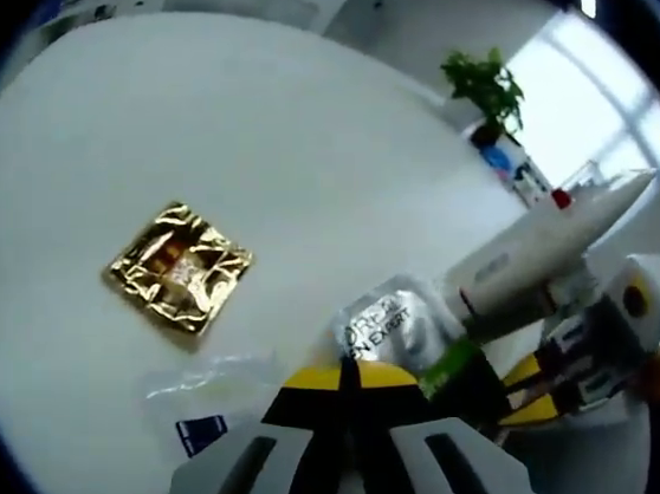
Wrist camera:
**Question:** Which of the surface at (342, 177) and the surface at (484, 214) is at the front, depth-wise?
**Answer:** the surface at (342, 177)

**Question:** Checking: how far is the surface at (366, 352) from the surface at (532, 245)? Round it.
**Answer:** about 12 centimetres

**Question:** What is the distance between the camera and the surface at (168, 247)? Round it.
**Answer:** about 11 centimetres

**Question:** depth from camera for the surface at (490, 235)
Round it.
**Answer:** about 33 centimetres

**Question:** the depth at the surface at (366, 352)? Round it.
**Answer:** about 13 centimetres

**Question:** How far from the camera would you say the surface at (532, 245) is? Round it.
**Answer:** about 11 centimetres

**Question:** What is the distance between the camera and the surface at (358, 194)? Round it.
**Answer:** about 21 centimetres

